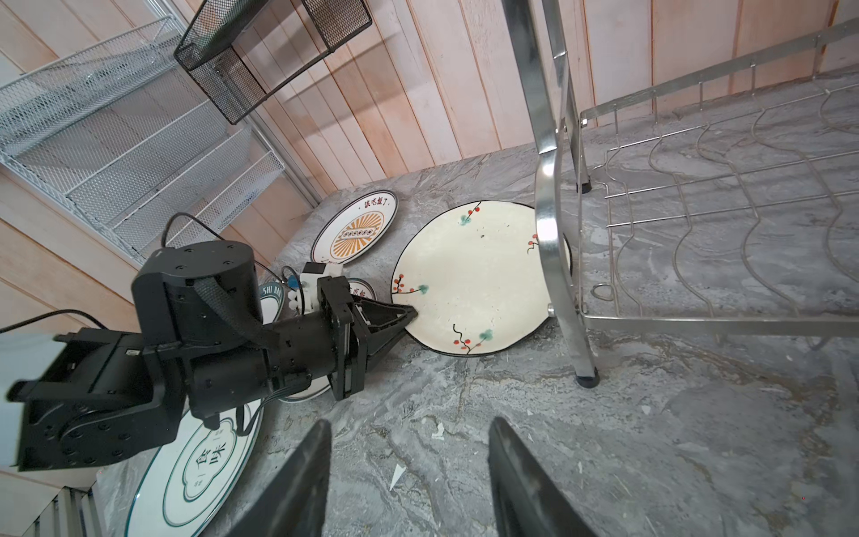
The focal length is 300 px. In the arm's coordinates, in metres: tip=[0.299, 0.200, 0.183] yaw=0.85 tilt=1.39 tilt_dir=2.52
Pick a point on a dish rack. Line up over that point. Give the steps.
Dish rack: pixel (717, 233)
Spot straight below the gripper: below the picture
Offset right in the picture ~ 0.214 m
Offset up in the picture ~ 0.170 m
Picture right, in the arm's axes = (cos(yaw), sin(yaw)) = (cos(0.85), sin(0.85)) = (0.660, 0.751)
Picture up, in the arm's axes = (-sin(yaw), cos(yaw)) = (-0.751, 0.660)
Move = offset right * picture right + offset up * picture up = 0.214 * (0.660, 0.751) + 0.170 * (-0.751, 0.660) = (0.014, 0.273) m
New position = tip + move = (0.299, 0.200) + (0.014, 0.273) = (0.313, 0.473) m
Distance to move = sqrt(0.014**2 + 0.273**2) = 0.273 m
Lined up before the move (within 0.02 m)? 0.273 >= 0.02, so no
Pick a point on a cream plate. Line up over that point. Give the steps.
Cream plate: pixel (469, 271)
Spot straight below the gripper: below the picture
Offset right in the picture ~ 0.005 m
Offset up in the picture ~ 0.234 m
Picture right, in the arm's axes = (cos(yaw), sin(yaw)) = (cos(0.85), sin(0.85)) = (0.660, 0.751)
Picture up, in the arm's axes = (-sin(yaw), cos(yaw)) = (-0.751, 0.660)
Move = offset right * picture right + offset up * picture up = 0.005 * (0.660, 0.751) + 0.234 * (-0.751, 0.660) = (-0.172, 0.158) m
New position = tip + move = (0.299, 0.200) + (-0.172, 0.158) = (0.127, 0.358) m
Distance to move = sqrt((-0.172)**2 + 0.158**2) = 0.234 m
Lined up before the move (within 0.02 m)? 0.234 >= 0.02, so no
